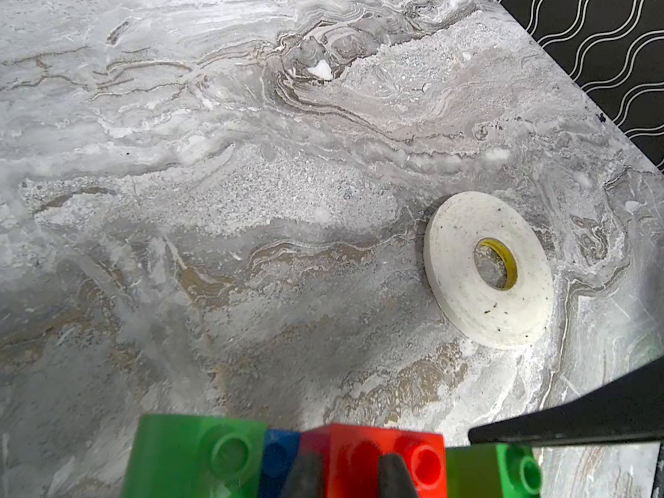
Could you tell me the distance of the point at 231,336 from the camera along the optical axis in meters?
0.23

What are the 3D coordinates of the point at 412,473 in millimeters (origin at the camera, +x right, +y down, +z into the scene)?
(20, 51, 97)

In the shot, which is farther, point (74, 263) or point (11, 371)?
point (74, 263)

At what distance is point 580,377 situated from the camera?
1.012 ft

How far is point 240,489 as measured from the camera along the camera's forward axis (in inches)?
3.69

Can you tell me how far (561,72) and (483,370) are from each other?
382mm

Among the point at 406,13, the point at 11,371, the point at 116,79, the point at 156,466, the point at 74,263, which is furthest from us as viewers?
the point at 406,13

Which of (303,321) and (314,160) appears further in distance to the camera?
(314,160)

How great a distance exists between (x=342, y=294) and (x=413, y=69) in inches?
8.99

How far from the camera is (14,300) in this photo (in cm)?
20.3

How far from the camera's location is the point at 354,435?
9.7 cm

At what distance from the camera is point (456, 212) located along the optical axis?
0.31 m

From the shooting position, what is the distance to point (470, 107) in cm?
38.5

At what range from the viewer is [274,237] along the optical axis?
0.26 metres

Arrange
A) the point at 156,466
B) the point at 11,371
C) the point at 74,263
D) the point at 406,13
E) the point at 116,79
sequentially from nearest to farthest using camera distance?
1. the point at 156,466
2. the point at 11,371
3. the point at 74,263
4. the point at 116,79
5. the point at 406,13

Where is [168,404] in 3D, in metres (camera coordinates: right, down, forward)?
(-0.082, 0.074, 0.208)

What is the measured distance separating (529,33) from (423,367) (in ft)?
1.58

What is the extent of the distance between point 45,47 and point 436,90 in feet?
0.98

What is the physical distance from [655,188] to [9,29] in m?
0.61

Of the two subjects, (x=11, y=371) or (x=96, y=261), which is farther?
(x=96, y=261)

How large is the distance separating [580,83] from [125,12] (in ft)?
1.75

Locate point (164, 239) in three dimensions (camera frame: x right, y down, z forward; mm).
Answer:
(-96, -5, 238)

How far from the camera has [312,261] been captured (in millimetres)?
265
